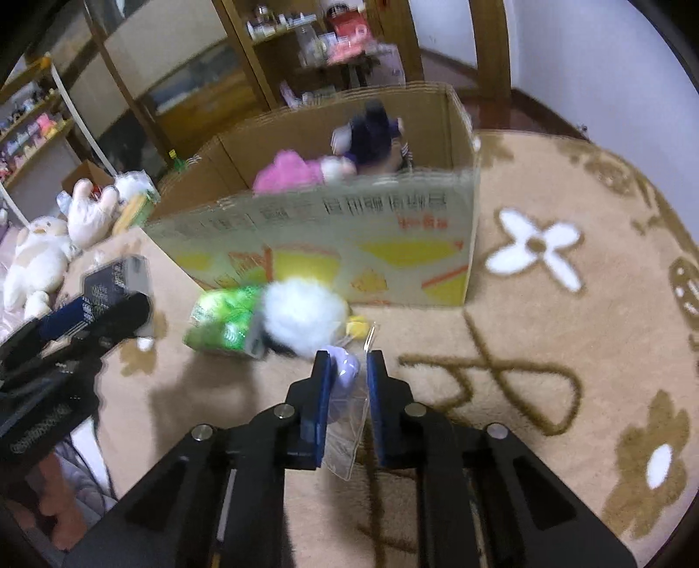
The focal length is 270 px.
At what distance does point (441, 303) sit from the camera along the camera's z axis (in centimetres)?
17.9

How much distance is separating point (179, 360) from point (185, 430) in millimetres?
72

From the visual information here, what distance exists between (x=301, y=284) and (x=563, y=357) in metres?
0.184

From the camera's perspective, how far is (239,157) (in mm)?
258

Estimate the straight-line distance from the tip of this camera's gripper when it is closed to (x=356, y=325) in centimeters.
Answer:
5.1

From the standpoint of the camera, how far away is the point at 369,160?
18.0 cm

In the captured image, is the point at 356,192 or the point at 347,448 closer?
the point at 356,192

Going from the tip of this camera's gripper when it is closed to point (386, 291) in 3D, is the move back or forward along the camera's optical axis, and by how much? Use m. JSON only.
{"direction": "forward", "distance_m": 0.049}

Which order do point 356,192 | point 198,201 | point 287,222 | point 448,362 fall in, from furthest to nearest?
point 198,201
point 448,362
point 287,222
point 356,192

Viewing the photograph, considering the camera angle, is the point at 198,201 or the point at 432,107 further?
the point at 198,201

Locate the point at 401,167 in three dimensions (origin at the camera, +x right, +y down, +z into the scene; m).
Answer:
(0.044, -0.103, 0.208)

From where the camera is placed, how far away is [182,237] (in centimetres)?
16.6

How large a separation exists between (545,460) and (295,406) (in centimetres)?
15.1

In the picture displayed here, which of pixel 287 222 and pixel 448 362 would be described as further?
pixel 448 362

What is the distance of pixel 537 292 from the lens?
0.164m

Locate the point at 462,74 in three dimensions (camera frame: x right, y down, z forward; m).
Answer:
(0.776, -1.467, 1.273)

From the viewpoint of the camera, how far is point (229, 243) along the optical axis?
164 mm

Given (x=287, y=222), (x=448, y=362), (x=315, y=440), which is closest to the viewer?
(x=315, y=440)

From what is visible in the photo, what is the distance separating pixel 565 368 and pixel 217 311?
25.8cm

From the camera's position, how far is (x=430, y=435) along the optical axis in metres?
0.064

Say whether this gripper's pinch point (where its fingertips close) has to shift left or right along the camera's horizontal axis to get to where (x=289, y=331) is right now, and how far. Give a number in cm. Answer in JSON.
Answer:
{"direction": "left", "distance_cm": 3.8}

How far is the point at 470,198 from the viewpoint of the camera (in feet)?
0.334

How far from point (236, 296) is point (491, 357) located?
0.623ft

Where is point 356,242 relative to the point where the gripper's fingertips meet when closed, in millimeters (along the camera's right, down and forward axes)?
(3, -62, 12)

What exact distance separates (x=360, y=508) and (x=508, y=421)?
103 mm

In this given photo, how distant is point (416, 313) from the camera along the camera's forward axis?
187 millimetres

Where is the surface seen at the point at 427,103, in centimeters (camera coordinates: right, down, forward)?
(6.6, -15.6, 17.9)
